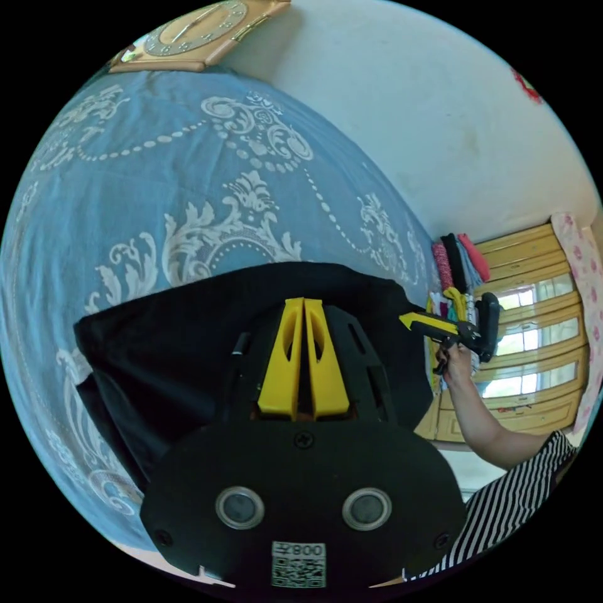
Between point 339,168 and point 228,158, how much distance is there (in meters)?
0.412

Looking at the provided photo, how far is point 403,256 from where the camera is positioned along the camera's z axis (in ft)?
2.373

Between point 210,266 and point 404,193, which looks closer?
point 210,266

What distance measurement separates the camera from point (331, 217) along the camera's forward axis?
1.303 ft

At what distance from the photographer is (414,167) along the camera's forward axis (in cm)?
79.2

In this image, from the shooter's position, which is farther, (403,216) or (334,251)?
(403,216)

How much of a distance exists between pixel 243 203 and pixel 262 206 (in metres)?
0.037

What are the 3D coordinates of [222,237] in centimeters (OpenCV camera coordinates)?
(-11.6, -9.6, 22.0)

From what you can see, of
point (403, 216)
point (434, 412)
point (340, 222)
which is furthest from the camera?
point (434, 412)

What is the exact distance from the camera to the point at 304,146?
1.279 ft

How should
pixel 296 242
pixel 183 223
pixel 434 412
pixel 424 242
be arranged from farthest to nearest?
pixel 434 412 > pixel 424 242 > pixel 296 242 > pixel 183 223

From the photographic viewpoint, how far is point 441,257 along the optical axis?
1350mm

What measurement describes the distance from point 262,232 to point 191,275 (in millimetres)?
132

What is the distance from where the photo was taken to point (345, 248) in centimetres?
40.7

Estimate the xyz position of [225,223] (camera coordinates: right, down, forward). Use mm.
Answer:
(-116, -119, 227)

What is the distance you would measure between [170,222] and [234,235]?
3.67 inches

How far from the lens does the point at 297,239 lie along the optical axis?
1.021 feet

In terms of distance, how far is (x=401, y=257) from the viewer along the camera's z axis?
69.7 cm

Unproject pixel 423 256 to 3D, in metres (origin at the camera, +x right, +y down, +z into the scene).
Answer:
(0.828, -0.343, 1.048)

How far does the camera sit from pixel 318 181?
0.393 m

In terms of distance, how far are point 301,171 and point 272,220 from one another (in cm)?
20.2

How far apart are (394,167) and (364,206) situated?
0.698 m
